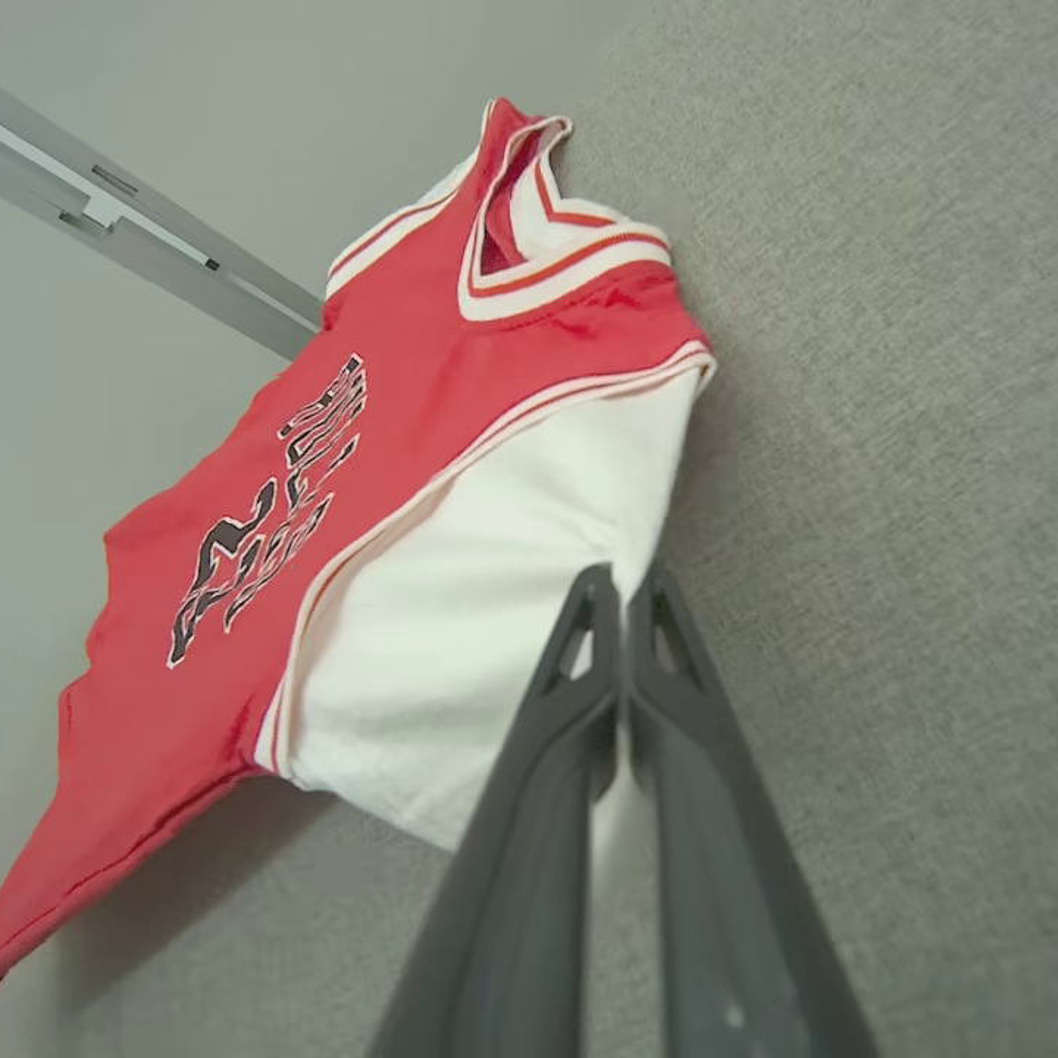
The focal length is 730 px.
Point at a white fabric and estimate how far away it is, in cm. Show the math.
Position in the image: (437, 619)
Endpoints: (338, 793), (620, 395)
Apparent size = sqrt((620 - 338)**2 + (793 - 395)**2) = 488 px
Actual size ~ 10.6 cm
Depth = focal length * actual size / apparent size = 730 * 10.6 / 488 = 15.9 cm
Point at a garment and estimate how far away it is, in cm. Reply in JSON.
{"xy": [501, 313], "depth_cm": 23.5}
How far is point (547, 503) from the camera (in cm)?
14.4
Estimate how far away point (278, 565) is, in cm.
27.4
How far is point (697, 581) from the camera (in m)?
0.17
